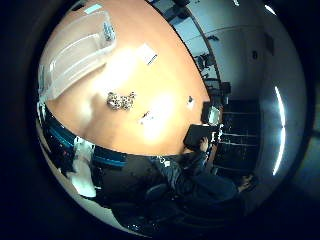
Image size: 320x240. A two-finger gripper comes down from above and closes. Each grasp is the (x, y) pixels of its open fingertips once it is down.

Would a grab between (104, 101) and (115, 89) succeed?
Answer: No

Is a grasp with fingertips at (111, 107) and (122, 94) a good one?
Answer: Yes

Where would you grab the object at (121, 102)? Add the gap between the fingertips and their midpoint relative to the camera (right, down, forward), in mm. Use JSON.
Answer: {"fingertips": [[118, 92], [118, 109]], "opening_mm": 90, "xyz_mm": [-273, 1, 360]}

